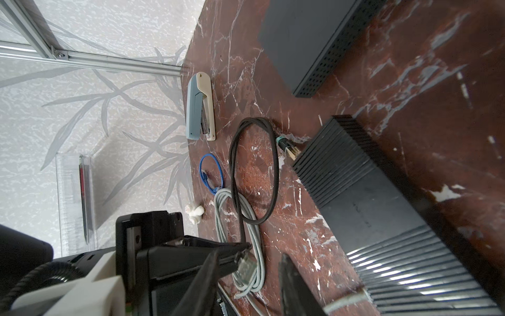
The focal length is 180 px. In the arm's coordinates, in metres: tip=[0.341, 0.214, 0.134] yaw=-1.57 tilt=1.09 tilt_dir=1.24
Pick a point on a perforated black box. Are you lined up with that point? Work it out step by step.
Perforated black box: pixel (309, 32)
Spot straight below the gripper: (351, 215)
Gap right in the picture ≈ -0.051 m
Gap up in the picture ≈ 0.143 m
Picture right, in the arm's axes = (cos(yaw), sin(yaw)) = (cos(-1.57), sin(-1.57)) = (0.001, -1.000)
Picture up, in the arm's axes = (-sin(yaw), cos(yaw)) = (1.000, 0.001)
Move = gap right · picture right + gap up · picture up = -0.051 · (0.001, -1.000) + 0.143 · (1.000, 0.001) = (0.143, 0.051) m
New position = tip + move = (0.341, 0.214) + (0.143, 0.051) = (0.484, 0.265) m
Length of the move = √(0.143² + 0.051²) = 0.152 m
Lined up (within 0.02 m)? 0.152 ≥ 0.02, so no
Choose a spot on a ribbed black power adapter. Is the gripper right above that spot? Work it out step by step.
Ribbed black power adapter: pixel (423, 272)
Spot straight below the gripper: (351, 215)
Gap right in the picture ≈ 0.044 m
Gap up in the picture ≈ -0.015 m
Picture right, in the arm's axes = (cos(yaw), sin(yaw)) = (cos(-1.57), sin(-1.57)) = (0.001, -1.000)
Picture up, in the arm's axes = (-sin(yaw), cos(yaw)) = (1.000, 0.001)
Move = gap right · picture right + gap up · picture up = 0.044 · (0.001, -1.000) + (-0.015) · (1.000, 0.001) = (-0.015, -0.044) m
New position = tip + move = (0.341, 0.214) + (-0.015, -0.044) = (0.326, 0.170) m
Length of the move = √((-0.015)² + (-0.044)²) = 0.046 m
Lined up (within 0.02 m)? 0.046 ≥ 0.02, so no
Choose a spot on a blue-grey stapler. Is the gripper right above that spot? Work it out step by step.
Blue-grey stapler: pixel (198, 109)
Spot straight below the gripper: (351, 215)
Gap right in the picture ≈ -0.365 m
Gap up in the picture ≈ 0.102 m
Picture right, in the arm's axes = (cos(yaw), sin(yaw)) = (cos(-1.57), sin(-1.57)) = (0.001, -1.000)
Picture up, in the arm's axes = (-sin(yaw), cos(yaw)) = (1.000, 0.001)
Move = gap right · picture right + gap up · picture up = -0.365 · (0.001, -1.000) + 0.102 · (1.000, 0.001) = (0.102, 0.365) m
New position = tip + move = (0.341, 0.214) + (0.102, 0.365) = (0.443, 0.579) m
Length of the move = √(0.102² + 0.365²) = 0.379 m
Lined up (within 0.02 m)? 0.379 ≥ 0.02, so no
